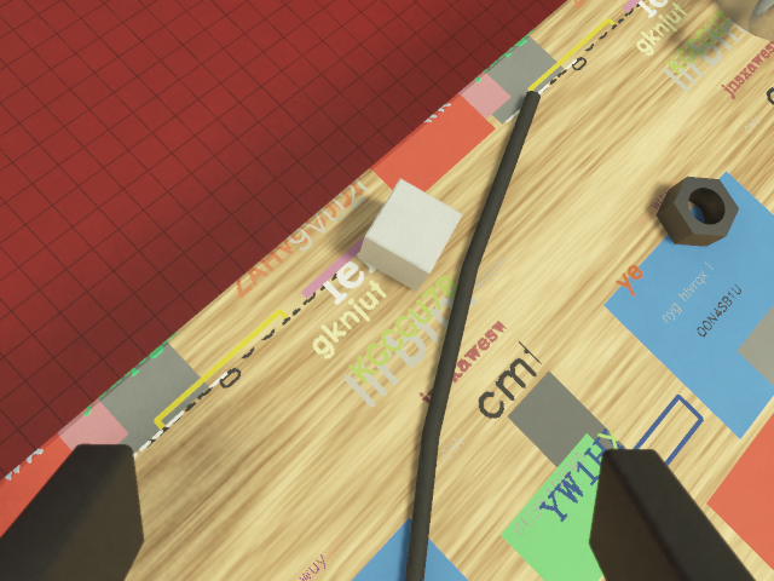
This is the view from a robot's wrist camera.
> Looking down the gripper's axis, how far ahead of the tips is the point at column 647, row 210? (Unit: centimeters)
roughly 18 centimetres
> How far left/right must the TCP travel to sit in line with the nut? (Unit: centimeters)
right by 15 centimetres
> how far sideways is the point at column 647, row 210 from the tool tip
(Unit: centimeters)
right by 12 centimetres
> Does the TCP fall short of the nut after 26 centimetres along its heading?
no
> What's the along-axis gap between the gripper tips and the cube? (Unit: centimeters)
roughly 13 centimetres
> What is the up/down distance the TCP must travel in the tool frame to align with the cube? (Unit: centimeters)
up by 1 centimetre
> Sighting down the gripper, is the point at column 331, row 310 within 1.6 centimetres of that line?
no
